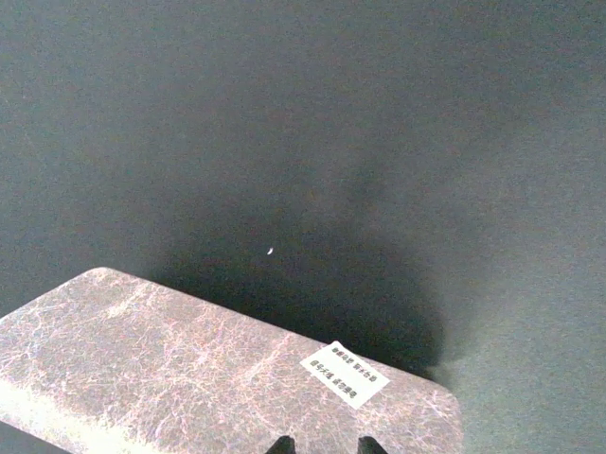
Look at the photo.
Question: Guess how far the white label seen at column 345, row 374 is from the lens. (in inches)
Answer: 5.5in

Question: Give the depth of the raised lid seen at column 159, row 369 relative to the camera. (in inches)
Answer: 5.1in

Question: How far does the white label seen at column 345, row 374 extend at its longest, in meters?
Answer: 0.025m

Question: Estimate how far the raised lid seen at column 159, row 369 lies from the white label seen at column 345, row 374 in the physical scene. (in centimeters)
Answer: 6.1cm

